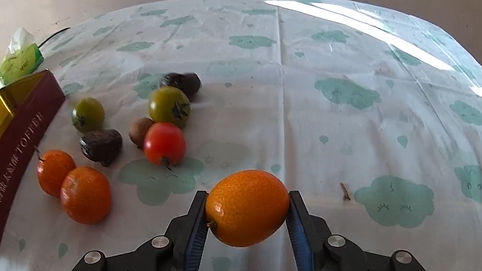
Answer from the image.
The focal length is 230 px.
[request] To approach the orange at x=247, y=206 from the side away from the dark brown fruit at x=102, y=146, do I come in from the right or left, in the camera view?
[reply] right
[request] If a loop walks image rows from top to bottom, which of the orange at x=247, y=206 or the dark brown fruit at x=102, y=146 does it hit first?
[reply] the dark brown fruit
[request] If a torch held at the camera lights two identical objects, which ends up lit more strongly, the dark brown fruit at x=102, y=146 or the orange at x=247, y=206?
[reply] the orange
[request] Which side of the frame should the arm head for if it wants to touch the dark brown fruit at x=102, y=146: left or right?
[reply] left
